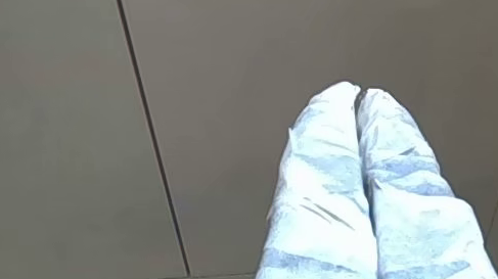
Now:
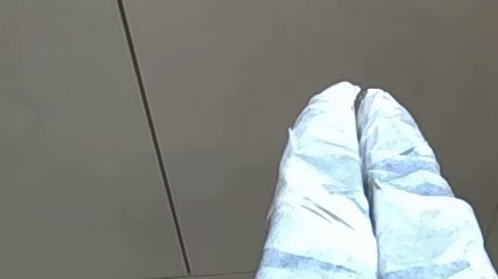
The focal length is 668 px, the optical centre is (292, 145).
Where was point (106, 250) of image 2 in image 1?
[106, 252]
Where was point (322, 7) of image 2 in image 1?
[321, 8]
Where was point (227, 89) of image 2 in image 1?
[226, 90]
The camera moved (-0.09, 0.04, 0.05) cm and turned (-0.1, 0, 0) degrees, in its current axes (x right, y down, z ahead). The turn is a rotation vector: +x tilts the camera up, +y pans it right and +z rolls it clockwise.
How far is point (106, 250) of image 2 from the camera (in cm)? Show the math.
Same point in image 1: (106, 252)
Lens distortion: small
Corrected for the turn = (106, 252) rotated by (0.1, 0, 0) degrees = (106, 251)
Disparity in y = 251 - 250 = 1 px, too small to triangulate
Depth by eye: about 94.6 cm
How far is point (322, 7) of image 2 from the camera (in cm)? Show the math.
Same point in image 1: (321, 8)
Lens distortion: small
Corrected for the turn = (321, 8) rotated by (0.1, 0, 0) degrees = (321, 7)
Disparity in x = 321 - 322 = -1 px, too small to triangulate
Depth by eye: about 65.5 cm
